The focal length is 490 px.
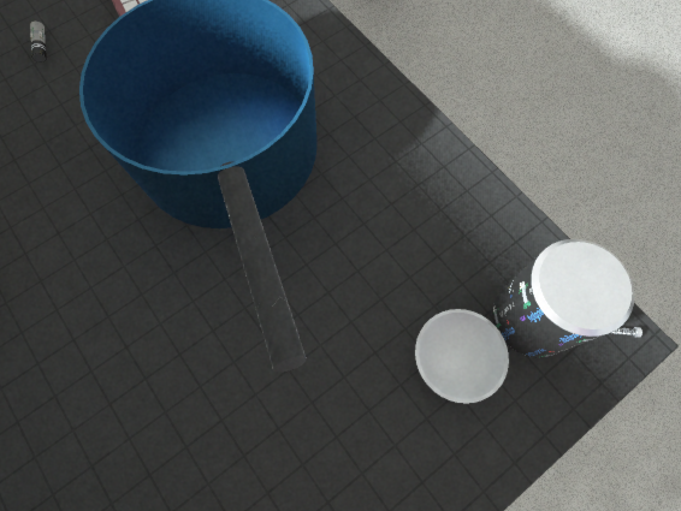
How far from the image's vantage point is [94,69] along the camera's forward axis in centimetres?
43.3

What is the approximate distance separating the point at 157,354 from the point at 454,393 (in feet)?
0.88

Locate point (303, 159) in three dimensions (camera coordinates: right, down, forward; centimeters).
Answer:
(-3.5, -9.2, 46.8)

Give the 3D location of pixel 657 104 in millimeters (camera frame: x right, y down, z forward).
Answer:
(958, -458, 1474)

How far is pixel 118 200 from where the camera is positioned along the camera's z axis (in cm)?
50.6

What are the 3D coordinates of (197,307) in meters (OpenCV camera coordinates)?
(-0.135, 0.049, 0.466)

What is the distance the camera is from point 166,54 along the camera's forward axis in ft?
1.65

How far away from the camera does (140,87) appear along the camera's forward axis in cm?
50.2

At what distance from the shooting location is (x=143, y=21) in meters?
0.46

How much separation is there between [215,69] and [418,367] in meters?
0.39

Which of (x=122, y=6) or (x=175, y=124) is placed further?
(x=122, y=6)

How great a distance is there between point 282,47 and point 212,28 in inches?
2.99

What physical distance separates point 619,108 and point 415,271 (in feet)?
4.38

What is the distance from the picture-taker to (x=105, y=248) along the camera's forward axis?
0.49 m

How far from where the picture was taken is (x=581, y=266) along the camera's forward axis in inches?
14.20

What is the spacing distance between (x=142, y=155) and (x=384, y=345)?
12.62 inches

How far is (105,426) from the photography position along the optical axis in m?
0.43

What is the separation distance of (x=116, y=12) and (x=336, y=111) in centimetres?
30.6

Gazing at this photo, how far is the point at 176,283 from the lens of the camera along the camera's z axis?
47.5 cm
